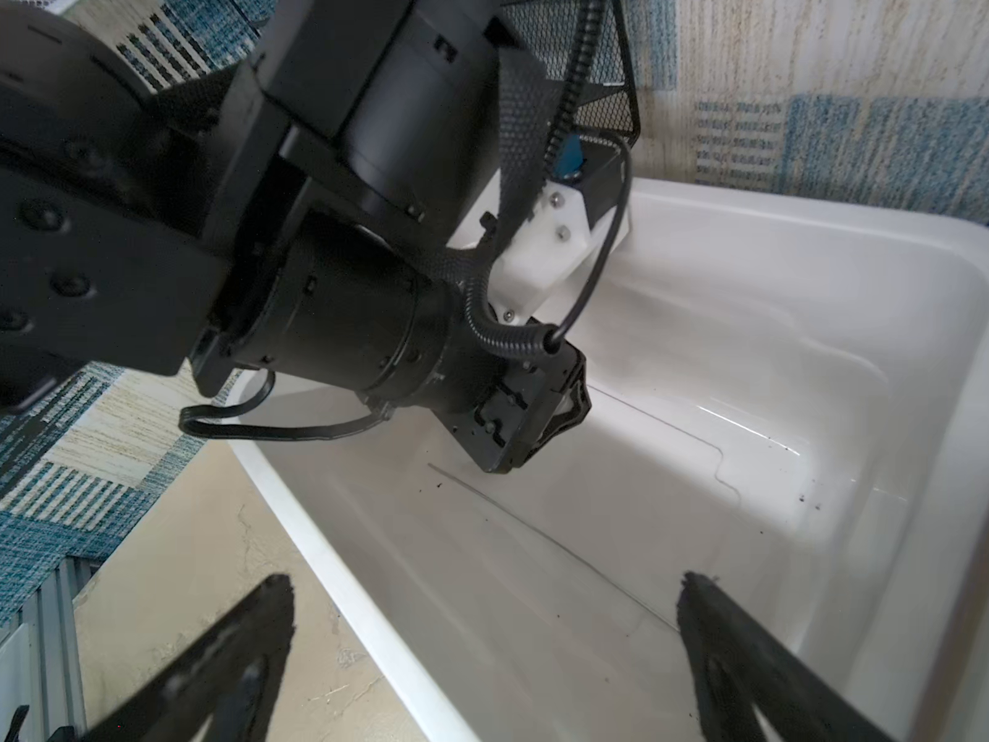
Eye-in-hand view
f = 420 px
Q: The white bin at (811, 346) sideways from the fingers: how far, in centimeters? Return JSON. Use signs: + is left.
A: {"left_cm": -16.1}
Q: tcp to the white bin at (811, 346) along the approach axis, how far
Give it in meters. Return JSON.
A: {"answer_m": 0.122}
